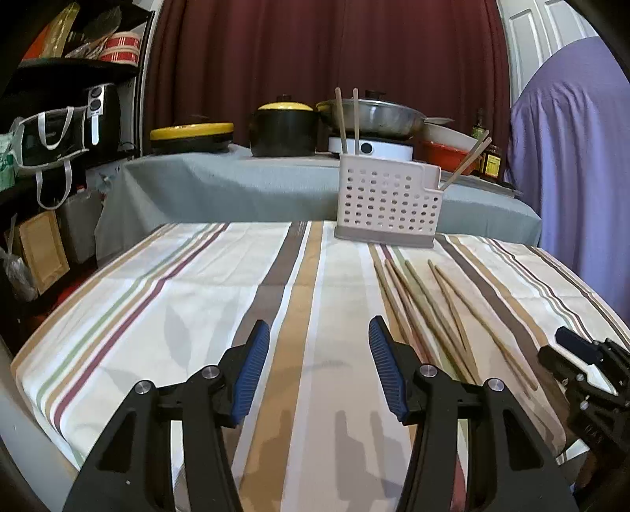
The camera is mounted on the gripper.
In this picture, how far from the camera is point (214,440)? Report lengths in m.
Its depth is about 0.05 meters.

In this picture, how far from the camera is point (365,373)? Report lengths in m.
0.17 meters from the camera.

does point (449,349) sit further than 0.45 meters away from the lens
Yes or no?
No.

Based on this photo, what's the distance between point (503,143) and point (365,373)? Report lengths in m.
Best guess: 1.12 meters.

